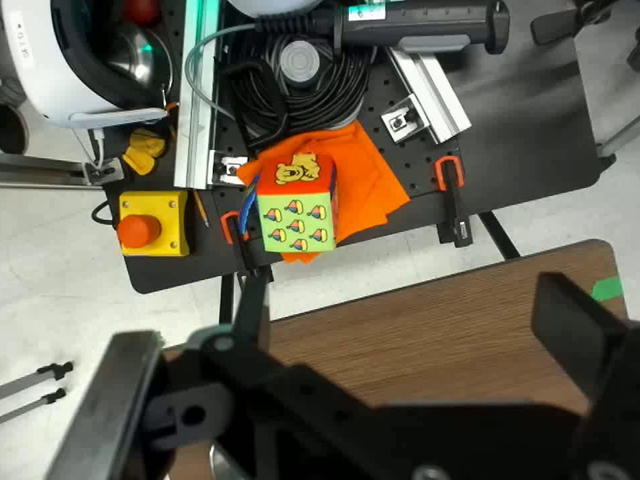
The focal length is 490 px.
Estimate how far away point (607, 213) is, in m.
1.226
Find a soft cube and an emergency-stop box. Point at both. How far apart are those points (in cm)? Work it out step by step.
Soft cube: pixel (296, 219), depth: about 50.9 cm
Emergency-stop box: pixel (173, 224), depth: about 57.8 cm
Difference in the image plane: about 14.9 cm
Depth difference = 57.8 - 50.9 = 6.9 cm
Distance = sqrt(difference in the image plane^2 + depth difference^2) = sqrt(14.9^2 + 6.9^2) = 16.4 cm
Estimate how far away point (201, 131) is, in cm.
57.2
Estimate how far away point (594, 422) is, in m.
0.081
